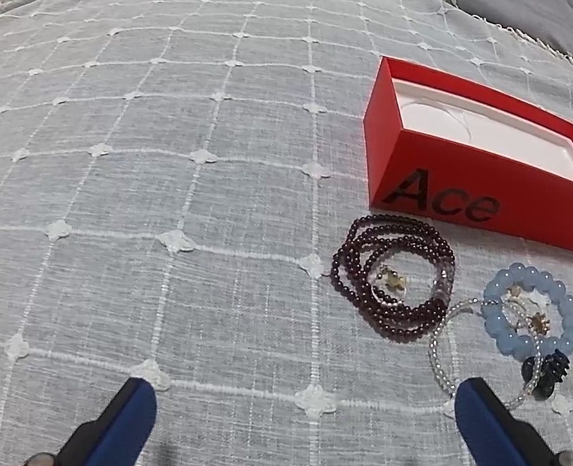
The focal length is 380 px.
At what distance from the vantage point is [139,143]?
239 mm

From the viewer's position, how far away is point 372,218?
21.5cm

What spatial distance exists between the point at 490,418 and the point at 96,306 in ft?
0.545

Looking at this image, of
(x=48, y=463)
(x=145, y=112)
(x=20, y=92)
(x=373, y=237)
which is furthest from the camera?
(x=20, y=92)

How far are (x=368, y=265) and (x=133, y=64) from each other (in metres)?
0.280

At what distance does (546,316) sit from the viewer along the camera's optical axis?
7.34 inches

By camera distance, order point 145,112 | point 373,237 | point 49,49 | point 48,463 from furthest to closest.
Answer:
1. point 49,49
2. point 145,112
3. point 373,237
4. point 48,463

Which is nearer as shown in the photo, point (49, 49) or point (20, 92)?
point (20, 92)

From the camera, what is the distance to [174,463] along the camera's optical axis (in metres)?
0.125

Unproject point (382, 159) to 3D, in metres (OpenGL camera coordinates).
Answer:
(0.053, 0.042, -0.208)

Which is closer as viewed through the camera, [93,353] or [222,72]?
[93,353]

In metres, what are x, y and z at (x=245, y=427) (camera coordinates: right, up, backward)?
(-0.017, -0.077, -0.137)

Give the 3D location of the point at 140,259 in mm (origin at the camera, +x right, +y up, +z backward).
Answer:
(-73, -12, -182)

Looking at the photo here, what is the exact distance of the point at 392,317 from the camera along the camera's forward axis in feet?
0.579

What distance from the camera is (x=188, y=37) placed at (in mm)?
355

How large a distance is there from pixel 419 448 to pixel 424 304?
74 millimetres

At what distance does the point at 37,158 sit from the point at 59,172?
3.2cm

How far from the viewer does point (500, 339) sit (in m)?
0.175

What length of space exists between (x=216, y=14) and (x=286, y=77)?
0.188 meters

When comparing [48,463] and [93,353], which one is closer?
[48,463]

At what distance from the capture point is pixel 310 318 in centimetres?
17.3

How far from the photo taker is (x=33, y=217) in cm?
19.3

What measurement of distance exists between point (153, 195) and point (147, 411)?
0.137 meters
